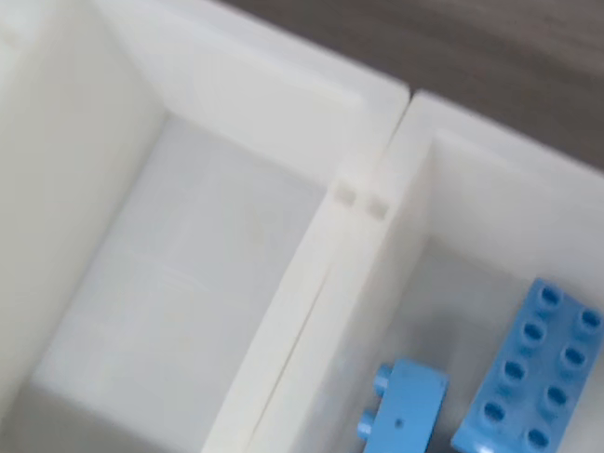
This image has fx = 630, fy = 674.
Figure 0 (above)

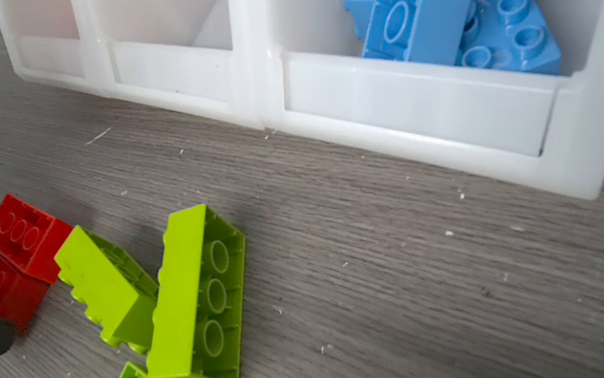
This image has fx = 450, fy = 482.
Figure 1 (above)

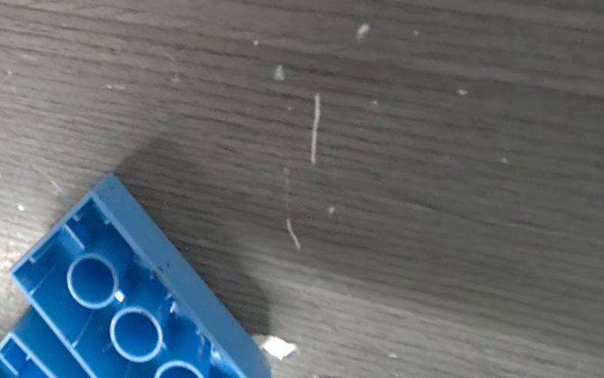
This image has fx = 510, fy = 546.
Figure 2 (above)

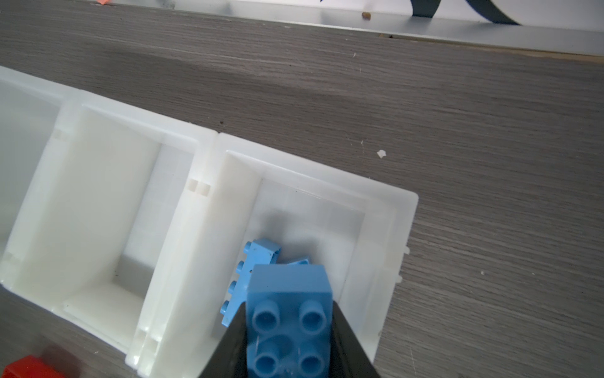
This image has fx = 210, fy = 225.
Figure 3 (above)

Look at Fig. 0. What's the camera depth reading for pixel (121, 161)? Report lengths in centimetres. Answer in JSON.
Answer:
{"estimate_cm": 27.4}
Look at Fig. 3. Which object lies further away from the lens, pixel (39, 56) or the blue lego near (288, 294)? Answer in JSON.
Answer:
{"estimate": "pixel (39, 56)"}
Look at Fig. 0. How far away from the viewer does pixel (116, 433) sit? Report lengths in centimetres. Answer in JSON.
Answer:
{"estimate_cm": 25.1}
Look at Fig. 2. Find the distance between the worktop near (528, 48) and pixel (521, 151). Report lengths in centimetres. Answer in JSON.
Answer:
{"estimate_cm": 2.2}
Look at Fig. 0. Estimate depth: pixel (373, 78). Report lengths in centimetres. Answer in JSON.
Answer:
{"estimate_cm": 19.3}
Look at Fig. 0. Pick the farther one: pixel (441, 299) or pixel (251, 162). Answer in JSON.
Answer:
{"estimate": "pixel (251, 162)"}
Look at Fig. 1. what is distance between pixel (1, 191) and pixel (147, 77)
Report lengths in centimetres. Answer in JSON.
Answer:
{"estimate_cm": 18.3}
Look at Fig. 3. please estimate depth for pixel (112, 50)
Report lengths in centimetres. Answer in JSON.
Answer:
{"estimate_cm": 26.6}
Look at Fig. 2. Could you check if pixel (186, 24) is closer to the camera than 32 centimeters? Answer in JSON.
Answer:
{"estimate": true}
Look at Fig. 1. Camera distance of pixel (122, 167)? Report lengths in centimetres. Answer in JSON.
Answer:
{"estimate_cm": 27.2}
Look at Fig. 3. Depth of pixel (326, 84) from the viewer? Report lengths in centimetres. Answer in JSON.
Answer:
{"estimate_cm": 21.3}
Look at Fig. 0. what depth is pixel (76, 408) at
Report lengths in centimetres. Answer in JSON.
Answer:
{"estimate_cm": 25.7}
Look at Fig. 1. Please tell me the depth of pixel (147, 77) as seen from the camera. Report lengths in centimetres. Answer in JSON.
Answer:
{"estimate_cm": 23.1}
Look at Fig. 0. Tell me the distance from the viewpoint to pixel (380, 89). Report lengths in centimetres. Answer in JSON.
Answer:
{"estimate_cm": 19.1}
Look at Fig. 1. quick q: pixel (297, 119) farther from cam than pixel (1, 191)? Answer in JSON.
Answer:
{"estimate": false}
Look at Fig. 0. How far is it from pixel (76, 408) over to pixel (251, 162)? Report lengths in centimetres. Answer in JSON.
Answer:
{"estimate_cm": 11.5}
